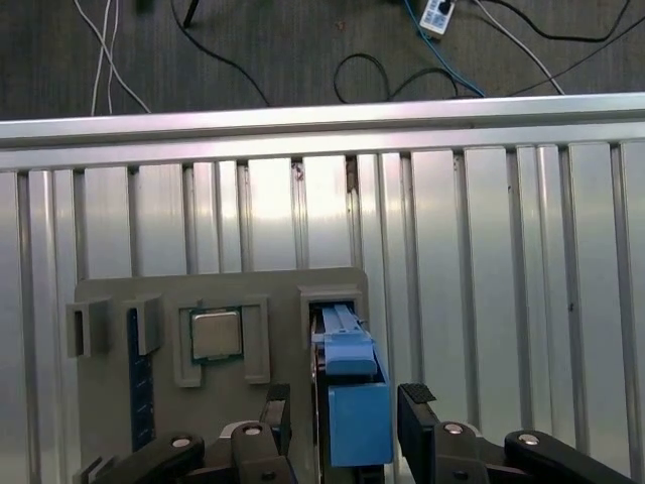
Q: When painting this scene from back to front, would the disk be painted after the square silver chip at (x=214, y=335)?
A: yes
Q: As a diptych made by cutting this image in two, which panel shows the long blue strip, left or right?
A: left
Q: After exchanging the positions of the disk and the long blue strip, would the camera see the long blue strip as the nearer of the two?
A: yes
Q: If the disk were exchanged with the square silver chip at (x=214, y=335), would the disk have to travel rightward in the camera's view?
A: no
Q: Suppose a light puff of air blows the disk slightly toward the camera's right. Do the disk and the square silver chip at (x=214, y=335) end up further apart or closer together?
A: further apart
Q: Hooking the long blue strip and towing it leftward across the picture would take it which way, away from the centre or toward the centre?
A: away from the centre
